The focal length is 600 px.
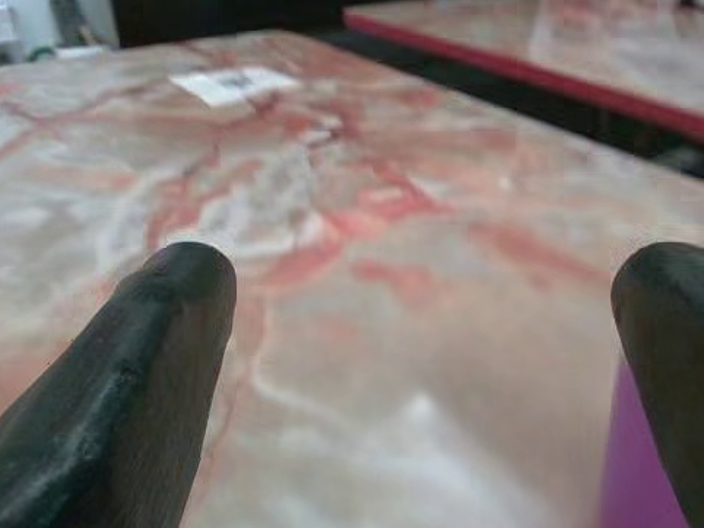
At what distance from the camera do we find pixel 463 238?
31.7 cm

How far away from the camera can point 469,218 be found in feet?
1.10

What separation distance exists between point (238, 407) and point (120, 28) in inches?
35.53

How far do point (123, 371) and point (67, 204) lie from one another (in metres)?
0.32

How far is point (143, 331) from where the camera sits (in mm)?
73

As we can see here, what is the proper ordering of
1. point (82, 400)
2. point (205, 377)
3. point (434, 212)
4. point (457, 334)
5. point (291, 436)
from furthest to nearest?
point (434, 212) > point (457, 334) > point (291, 436) > point (205, 377) > point (82, 400)

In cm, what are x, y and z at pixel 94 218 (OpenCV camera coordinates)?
(-14.5, -2.6, 33.9)

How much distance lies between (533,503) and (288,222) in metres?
0.20

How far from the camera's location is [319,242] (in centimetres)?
31.4

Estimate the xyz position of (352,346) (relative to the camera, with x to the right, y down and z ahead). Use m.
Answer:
(0.001, 0.034, 0.244)

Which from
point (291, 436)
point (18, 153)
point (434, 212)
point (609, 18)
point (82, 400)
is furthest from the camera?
point (609, 18)

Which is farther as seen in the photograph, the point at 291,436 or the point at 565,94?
the point at 565,94

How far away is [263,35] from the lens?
738mm

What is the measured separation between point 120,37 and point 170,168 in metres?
0.68

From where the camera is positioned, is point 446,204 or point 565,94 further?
point 565,94

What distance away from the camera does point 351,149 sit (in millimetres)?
422

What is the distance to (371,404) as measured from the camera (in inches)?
8.54

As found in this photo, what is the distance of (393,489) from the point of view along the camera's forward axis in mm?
187

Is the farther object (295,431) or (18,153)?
(18,153)

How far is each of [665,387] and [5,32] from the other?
109.8cm

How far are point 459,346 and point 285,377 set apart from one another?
72 mm

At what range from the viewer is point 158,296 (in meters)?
0.08

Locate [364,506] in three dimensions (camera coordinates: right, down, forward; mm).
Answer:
(4, 74, 182)
